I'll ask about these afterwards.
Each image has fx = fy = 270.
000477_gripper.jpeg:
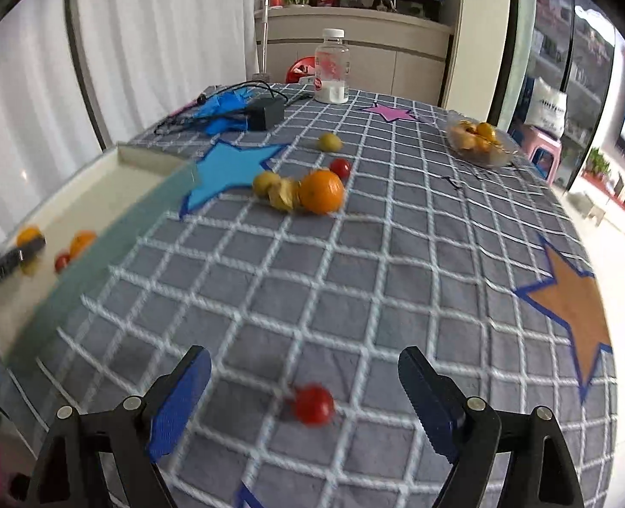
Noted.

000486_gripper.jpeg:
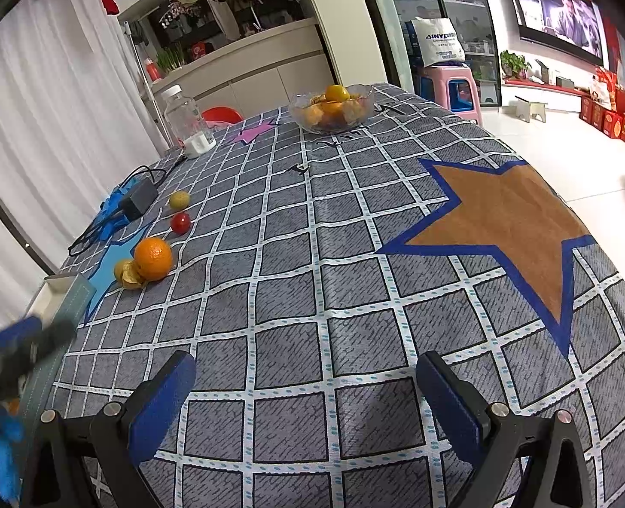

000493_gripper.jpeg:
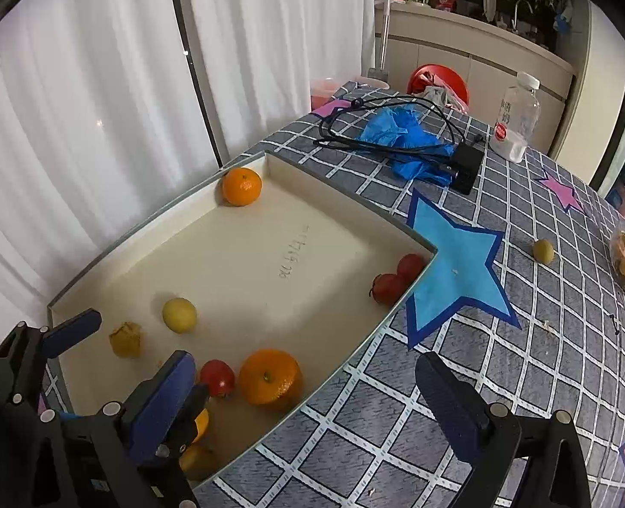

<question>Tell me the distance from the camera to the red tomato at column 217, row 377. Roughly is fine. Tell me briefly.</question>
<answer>5 inches from the camera.</answer>
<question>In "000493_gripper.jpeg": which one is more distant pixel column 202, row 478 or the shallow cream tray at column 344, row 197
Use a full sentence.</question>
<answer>The shallow cream tray at column 344, row 197 is the more distant one.</answer>
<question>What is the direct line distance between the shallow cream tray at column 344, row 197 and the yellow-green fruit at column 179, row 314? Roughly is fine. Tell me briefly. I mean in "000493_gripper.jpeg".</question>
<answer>About 6 inches.</answer>
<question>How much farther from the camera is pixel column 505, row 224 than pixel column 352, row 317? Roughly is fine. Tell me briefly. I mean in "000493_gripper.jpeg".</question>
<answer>2 inches farther.</answer>
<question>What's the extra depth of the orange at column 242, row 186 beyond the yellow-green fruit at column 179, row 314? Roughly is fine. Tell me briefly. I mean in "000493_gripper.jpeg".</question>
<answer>Roughly 3 inches.</answer>
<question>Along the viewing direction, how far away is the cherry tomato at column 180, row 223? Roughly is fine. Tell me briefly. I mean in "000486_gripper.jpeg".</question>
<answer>About 10 inches.</answer>
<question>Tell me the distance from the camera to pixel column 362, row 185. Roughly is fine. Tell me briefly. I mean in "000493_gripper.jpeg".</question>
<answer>Pixel column 362, row 185 sits about 11 inches away.</answer>
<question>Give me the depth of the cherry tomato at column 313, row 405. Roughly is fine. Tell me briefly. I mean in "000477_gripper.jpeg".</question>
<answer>Roughly 5 inches.</answer>
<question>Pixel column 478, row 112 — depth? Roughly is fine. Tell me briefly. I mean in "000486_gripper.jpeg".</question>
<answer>About 51 inches from the camera.</answer>
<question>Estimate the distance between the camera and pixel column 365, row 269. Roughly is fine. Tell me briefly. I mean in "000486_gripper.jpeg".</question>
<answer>Depth: 6 inches.</answer>
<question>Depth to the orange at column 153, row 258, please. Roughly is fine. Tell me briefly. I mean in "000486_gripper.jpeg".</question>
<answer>8 inches or so.</answer>
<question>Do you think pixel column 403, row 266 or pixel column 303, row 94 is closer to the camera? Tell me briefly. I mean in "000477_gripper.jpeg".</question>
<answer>Pixel column 403, row 266 is closer.</answer>
